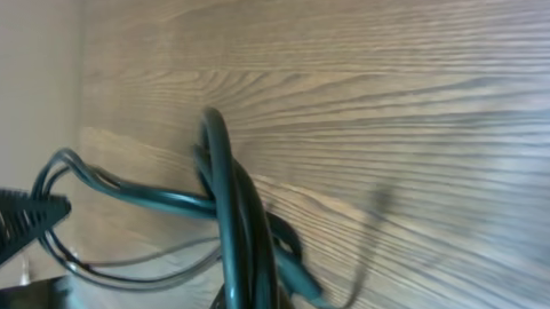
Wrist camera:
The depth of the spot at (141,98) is 64.5 cm.
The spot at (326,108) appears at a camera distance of 37.3 cm.
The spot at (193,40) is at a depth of 53.2 cm.
